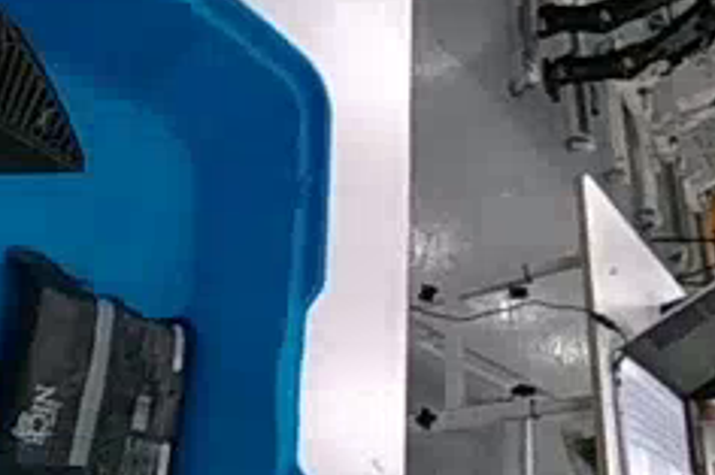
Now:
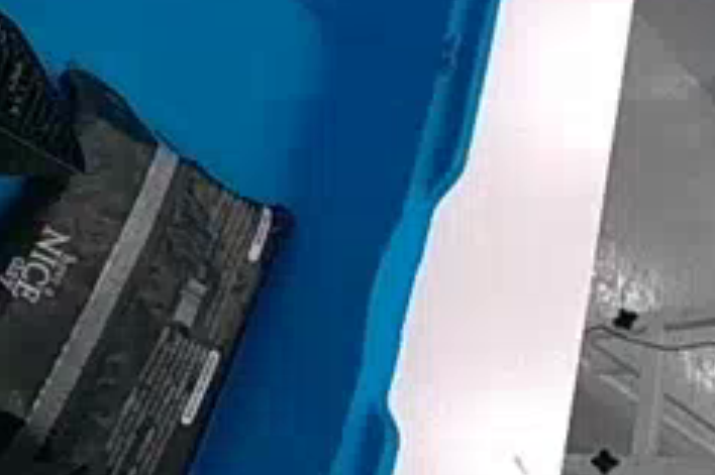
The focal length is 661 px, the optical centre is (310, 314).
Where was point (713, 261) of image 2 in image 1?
[489, 223]
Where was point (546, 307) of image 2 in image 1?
[378, 337]
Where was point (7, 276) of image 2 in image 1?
[19, 429]
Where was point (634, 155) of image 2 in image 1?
[416, 137]
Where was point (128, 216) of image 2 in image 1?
[90, 361]
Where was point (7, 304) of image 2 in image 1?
[24, 451]
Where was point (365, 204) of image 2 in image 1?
[256, 314]
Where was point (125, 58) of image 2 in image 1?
[50, 219]
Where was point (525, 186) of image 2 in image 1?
[352, 244]
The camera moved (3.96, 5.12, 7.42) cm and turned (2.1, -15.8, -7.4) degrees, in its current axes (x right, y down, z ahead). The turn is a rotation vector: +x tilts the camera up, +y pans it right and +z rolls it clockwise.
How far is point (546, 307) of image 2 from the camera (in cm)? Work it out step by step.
In image 1: (378, 337)
Lens distortion: small
With the camera's turn undone = (378, 337) rotated by (-2.1, 15.8, 7.4) degrees = (567, 385)
Shift in y = 385 - 307 = 78 px
Pixels from centre = 385 - 314 = 71 px
Depth = (focal length * move down - pixels from centre * move ahead) / shift = (661 * 5.12 - 71 * 7.42) / 78 = (3384.32 - 526.82) / 78 = 2857.5 / 78 = 36.6 cm
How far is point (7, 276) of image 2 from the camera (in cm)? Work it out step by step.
In image 1: (19, 429)
Lens distortion: small
With the camera's turn undone = (19, 429) rotated by (-2.1, 15.8, 7.4) degrees = (203, 420)
Shift in x = 203 - 7 = 196 px
Pixels from centre = 203 - 310 = -107 px
Depth = (focal length * move right - pixels from centre * move ahead) / shift = (661 * 3.96 - (-107) * 7.42) / 196 = (2617.56 - (-793.94)) / 196 = 3411.5 / 196 = 17.4 cm
